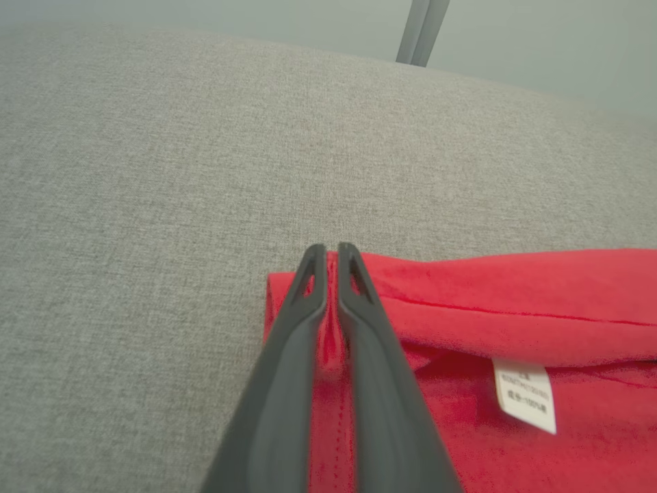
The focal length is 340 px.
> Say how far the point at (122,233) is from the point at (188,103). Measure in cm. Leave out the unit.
11.8
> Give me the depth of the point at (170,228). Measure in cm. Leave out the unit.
15.5
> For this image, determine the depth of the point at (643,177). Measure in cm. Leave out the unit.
25.5
